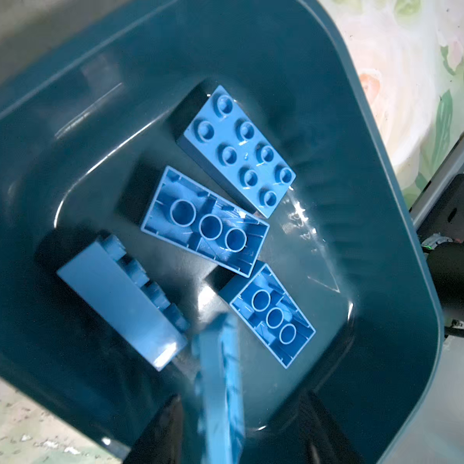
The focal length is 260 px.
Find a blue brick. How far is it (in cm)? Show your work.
Location: (222, 140)
Endpoints: (197, 113), (283, 196)
Size in pixels = sqrt((283 - 197)^2 + (196 - 113)^2) = 120 px
Physical size: about 6.1 cm
Distance = focal length * physical size / size in pixels = 260 * 6.1 / 120 = 13.2 cm
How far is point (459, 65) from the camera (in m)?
0.244
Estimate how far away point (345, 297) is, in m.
0.210
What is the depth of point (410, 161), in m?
0.235
